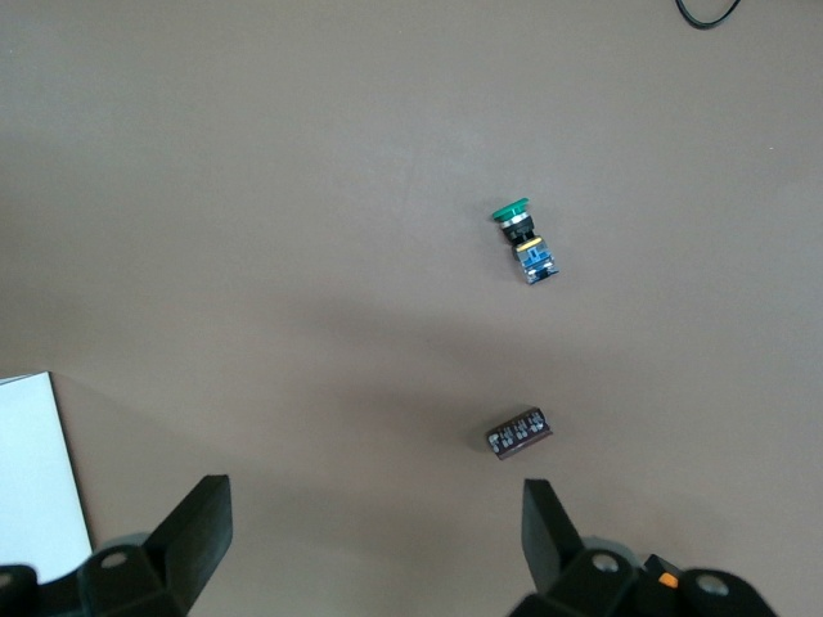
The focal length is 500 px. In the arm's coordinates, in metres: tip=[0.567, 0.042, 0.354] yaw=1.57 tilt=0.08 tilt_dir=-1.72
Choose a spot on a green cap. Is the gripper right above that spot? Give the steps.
Green cap: pixel (516, 208)
Spot straight below the gripper: (428, 331)
Error right in the picture ≈ 0.086 m
Error up in the picture ≈ 0.121 m
Picture right, in the arm's axes = (cos(yaw), sin(yaw)) = (cos(1.57), sin(1.57)) = (0.001, 1.000)
Picture up, in the arm's axes = (-sin(yaw), cos(yaw)) = (-1.000, 0.001)
Move = error right × picture right + error up × picture up = 0.086 × (0.001, 1.000) + 0.121 × (-1.000, 0.001) = (-0.121, 0.086) m
Target = tip + move = (0.567, 0.042) + (-0.121, 0.086) = (0.446, 0.128) m
Distance to move = √((-0.121)² + 0.086²) = 0.148 m
Lined up (within 0.02 m)? 0.148 ≥ 0.02, so no
